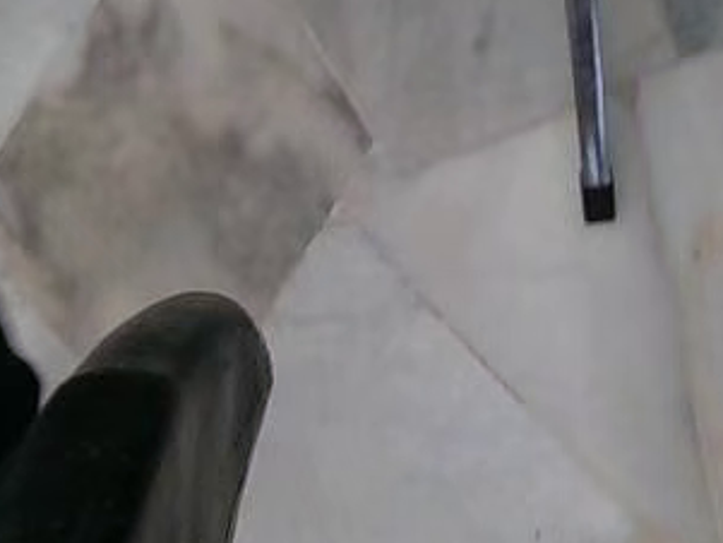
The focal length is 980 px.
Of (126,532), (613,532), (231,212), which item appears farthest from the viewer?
(231,212)

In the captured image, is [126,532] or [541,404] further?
[541,404]

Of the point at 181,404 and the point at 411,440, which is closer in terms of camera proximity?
the point at 181,404

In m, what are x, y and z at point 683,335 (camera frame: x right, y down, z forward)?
(0.221, 0.044, 0.664)

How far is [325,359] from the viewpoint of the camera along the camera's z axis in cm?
72.7

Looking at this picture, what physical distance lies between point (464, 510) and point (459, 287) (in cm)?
16.0

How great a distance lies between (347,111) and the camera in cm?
77.5

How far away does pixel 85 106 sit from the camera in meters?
0.845

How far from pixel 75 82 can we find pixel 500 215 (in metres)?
0.394

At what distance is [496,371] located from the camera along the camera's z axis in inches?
27.21

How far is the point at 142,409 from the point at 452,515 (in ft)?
2.071

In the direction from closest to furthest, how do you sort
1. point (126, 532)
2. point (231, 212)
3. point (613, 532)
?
point (126, 532), point (613, 532), point (231, 212)

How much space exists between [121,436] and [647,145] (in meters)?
0.683

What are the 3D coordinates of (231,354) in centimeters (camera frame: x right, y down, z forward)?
(-1.1, 0.7, 8.5)

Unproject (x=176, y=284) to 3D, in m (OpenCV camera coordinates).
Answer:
(-0.146, 0.011, 0.776)

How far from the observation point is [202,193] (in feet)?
2.596

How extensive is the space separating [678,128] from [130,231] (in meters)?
0.433

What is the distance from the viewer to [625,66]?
2.374ft

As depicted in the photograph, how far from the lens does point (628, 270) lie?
26.98 inches

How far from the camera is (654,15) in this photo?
728mm

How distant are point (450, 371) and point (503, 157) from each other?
16.5 centimetres

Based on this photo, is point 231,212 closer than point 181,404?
No

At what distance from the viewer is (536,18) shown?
75.2 centimetres
